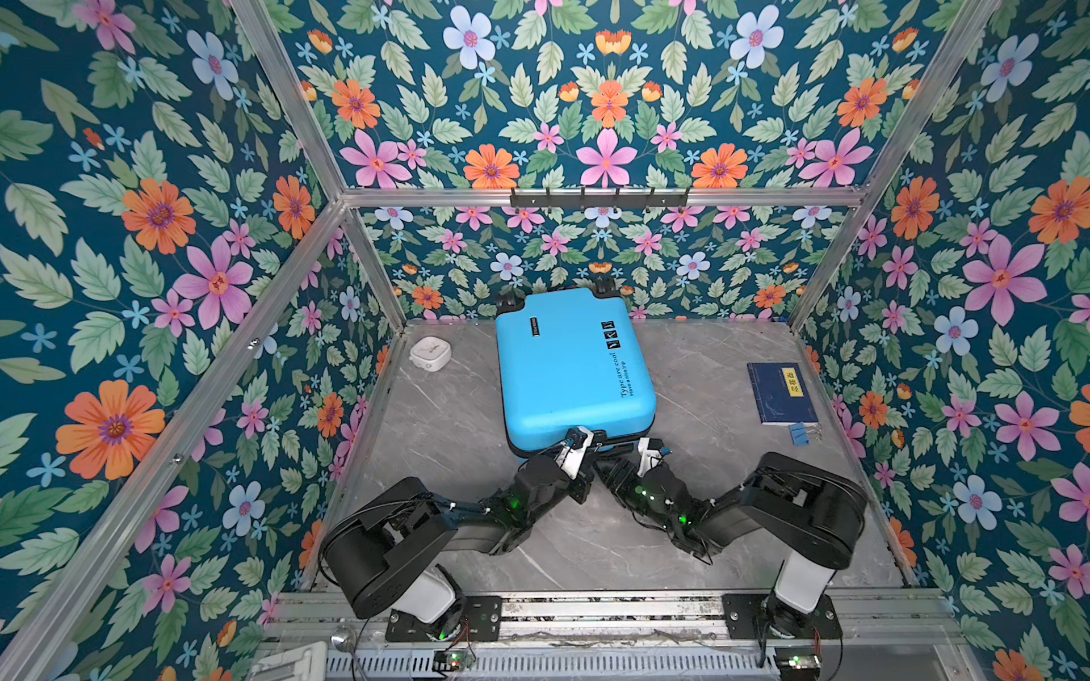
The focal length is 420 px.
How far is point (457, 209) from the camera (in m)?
0.983
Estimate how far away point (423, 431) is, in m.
0.999
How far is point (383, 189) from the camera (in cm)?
94.0
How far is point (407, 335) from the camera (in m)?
1.228
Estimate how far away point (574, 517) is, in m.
0.872
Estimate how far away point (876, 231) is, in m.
0.943
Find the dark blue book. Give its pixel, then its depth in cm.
(781, 391), 106.0 cm
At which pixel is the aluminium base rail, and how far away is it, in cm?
(934, 618), 77.0 cm
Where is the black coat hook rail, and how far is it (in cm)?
(583, 201), 93.2 cm
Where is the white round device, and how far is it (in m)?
(429, 353), 1.101 m
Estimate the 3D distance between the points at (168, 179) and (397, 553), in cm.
60.5
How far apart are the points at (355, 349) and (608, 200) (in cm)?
72.3
